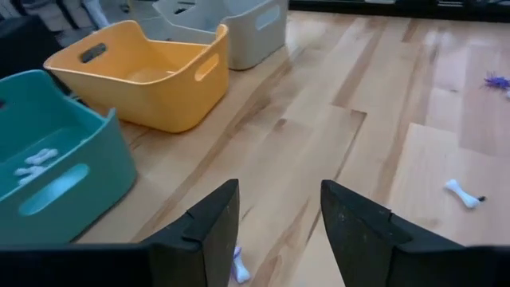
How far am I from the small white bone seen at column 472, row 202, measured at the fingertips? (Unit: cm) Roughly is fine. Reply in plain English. Straight-line range from the fingertips to the small white bone seen at column 472, row 202: 18 centimeters.
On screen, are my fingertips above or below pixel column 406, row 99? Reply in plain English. In the photo, the fingertips are below pixel column 406, row 99.
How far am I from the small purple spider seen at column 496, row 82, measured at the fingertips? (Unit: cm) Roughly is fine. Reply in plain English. Straight-line range from the fingertips to the small purple spider seen at column 496, row 82: 33 centimeters.
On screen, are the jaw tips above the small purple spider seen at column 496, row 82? No.
